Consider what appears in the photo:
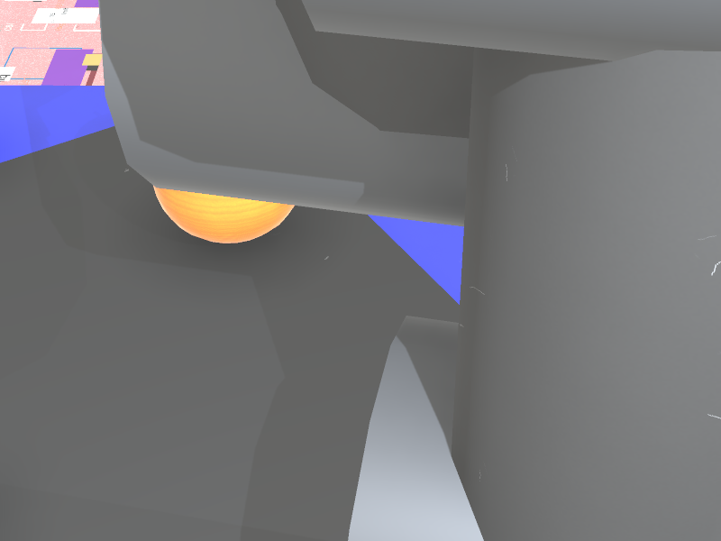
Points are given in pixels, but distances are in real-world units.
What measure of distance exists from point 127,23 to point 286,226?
382mm

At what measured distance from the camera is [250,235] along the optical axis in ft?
2.02

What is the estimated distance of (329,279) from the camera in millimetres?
615

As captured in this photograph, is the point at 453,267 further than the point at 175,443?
Yes

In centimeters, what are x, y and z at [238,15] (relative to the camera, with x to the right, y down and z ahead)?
(-2.7, -5.7, 26.2)

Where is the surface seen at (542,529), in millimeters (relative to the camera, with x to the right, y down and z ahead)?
(35, 51, 228)

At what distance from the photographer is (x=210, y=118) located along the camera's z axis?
10.92 inches

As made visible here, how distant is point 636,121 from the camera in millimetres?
155

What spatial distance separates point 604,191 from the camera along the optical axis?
0.17 metres

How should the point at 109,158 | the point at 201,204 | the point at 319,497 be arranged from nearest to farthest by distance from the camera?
the point at 319,497 → the point at 201,204 → the point at 109,158

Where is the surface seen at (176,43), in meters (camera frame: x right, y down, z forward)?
(-0.042, -0.052, 0.268)

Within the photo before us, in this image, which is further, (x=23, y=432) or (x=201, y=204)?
(x=201, y=204)

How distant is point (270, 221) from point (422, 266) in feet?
0.28

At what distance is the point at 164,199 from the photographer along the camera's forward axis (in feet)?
1.99

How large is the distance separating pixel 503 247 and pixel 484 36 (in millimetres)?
50

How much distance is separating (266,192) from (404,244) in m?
0.34

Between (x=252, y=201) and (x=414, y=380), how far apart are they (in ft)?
1.10

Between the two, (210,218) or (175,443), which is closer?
(175,443)

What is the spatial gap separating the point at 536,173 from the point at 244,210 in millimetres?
431

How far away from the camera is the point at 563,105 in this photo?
0.534 ft

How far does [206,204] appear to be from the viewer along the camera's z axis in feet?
1.95

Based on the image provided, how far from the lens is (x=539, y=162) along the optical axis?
173 mm

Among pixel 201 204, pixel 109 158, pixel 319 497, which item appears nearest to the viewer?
pixel 319 497
